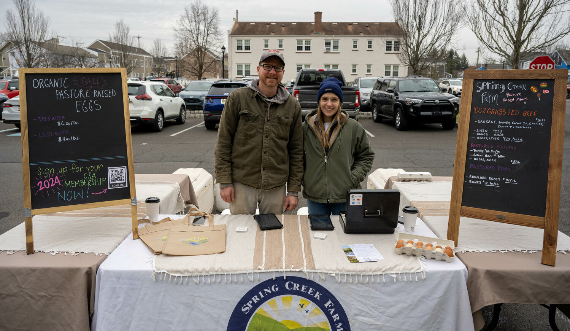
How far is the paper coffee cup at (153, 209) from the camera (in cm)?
282.0
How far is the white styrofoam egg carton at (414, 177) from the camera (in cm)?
395.2
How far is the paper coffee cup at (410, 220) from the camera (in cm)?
261.7
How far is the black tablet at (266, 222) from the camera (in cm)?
267.8
